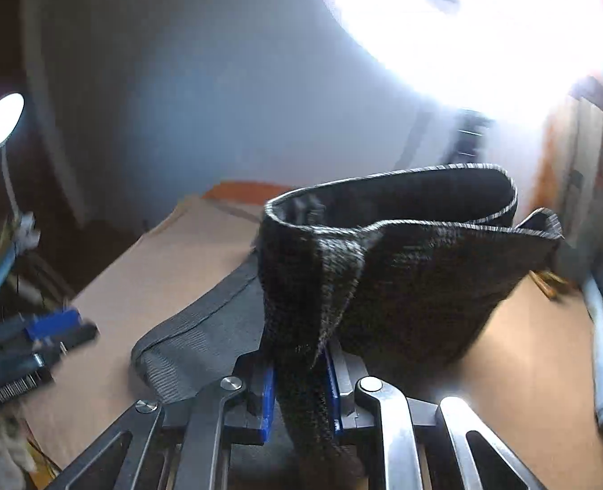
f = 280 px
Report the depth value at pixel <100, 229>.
Roughly 117.2 cm from the viewpoint.
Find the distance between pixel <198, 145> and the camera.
Approximately 58.4 cm.
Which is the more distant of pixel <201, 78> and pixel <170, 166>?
The farther one is pixel <170, 166>.
